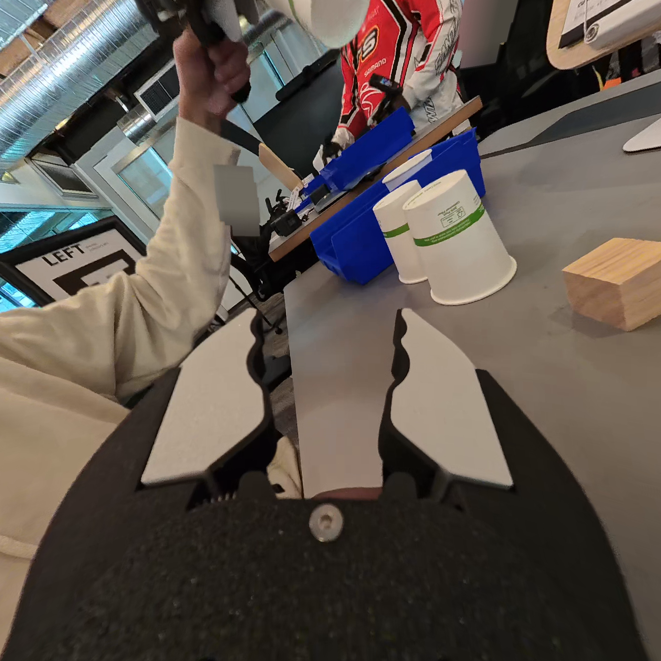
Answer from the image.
[request] Let me know whether pixel (x=544, y=245) is farther from the camera than 30 inches. Reply YES or NO.
[reply] NO
[request] Looking from the camera, how much further away is pixel (x=40, y=18) than pixel (x=547, y=89)?
[reply] It's 51.0 inches farther away.
[request] Estimate the true distance between pixel (x=40, y=18) and pixel (x=544, y=245).
[reply] Looks like 173.9 inches.
[request] the depth at pixel (x=327, y=632)?
[reply] I'd say 1.5 inches.
[request] Depth reading at pixel (x=51, y=320)?
[reply] Looks like 13.9 inches.
